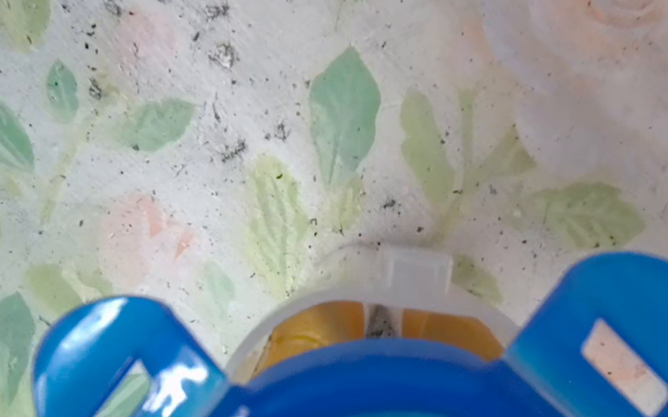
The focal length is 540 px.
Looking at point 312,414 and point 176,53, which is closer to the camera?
point 312,414

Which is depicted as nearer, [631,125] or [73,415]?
[73,415]

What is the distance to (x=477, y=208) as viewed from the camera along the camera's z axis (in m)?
0.242

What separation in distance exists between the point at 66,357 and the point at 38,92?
0.659 ft

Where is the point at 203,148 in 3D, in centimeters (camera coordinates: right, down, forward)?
(-5.5, -2.2, 24.8)

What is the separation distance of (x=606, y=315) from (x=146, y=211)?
211 millimetres

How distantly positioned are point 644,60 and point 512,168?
7.0cm

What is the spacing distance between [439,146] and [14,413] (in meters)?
0.228

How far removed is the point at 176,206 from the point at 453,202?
0.123m

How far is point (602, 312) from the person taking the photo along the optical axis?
0.264ft

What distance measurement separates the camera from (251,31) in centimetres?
24.5

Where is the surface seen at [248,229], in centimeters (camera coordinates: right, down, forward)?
(-3.7, 1.1, 24.8)

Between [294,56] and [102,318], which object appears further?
[294,56]

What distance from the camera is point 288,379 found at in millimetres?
76

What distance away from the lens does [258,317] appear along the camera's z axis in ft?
0.820

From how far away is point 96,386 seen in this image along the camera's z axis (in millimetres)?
82

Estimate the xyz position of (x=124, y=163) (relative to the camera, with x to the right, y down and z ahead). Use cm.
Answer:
(-9.0, -1.6, 25.0)

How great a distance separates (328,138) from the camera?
0.245m

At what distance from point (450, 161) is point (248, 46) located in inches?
3.82

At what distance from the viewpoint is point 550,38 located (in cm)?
23.7

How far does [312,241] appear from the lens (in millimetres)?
247
